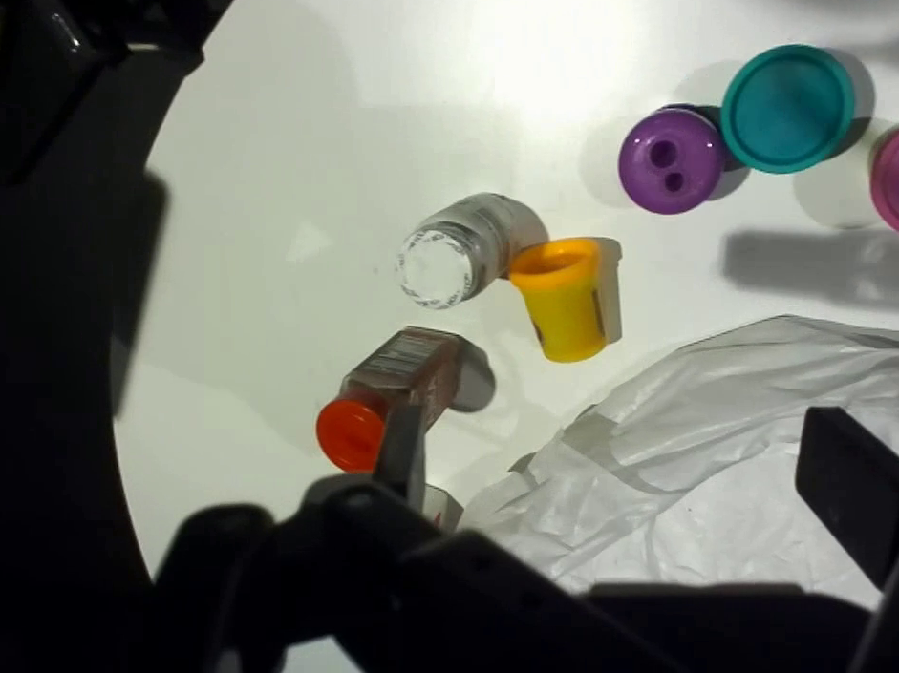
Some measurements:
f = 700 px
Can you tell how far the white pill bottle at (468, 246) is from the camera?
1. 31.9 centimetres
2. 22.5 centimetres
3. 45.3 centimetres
1
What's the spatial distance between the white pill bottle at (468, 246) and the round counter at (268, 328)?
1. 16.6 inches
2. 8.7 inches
2
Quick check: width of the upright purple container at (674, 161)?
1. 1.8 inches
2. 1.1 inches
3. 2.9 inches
1
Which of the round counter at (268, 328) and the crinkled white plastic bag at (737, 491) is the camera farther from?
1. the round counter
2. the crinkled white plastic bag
1
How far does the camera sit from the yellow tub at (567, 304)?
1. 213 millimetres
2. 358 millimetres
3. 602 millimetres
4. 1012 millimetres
2
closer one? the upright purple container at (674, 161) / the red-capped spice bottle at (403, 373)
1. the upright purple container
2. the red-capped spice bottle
1
